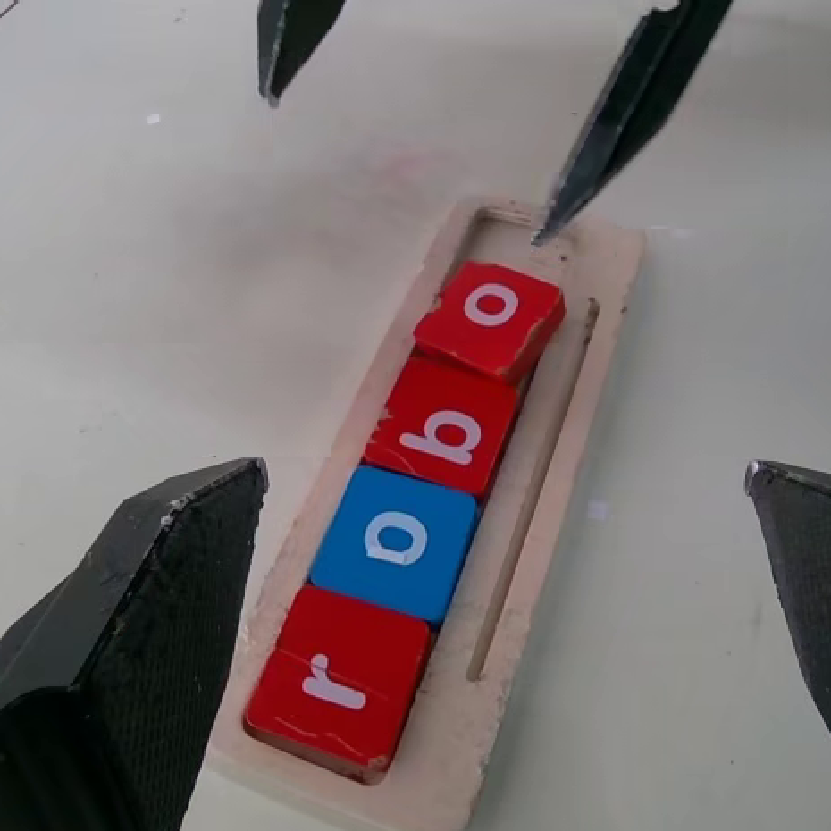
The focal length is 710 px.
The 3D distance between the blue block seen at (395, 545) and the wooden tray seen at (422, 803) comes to 52 mm.
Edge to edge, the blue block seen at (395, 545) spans 31 mm.
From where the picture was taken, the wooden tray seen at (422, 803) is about 139 mm away.
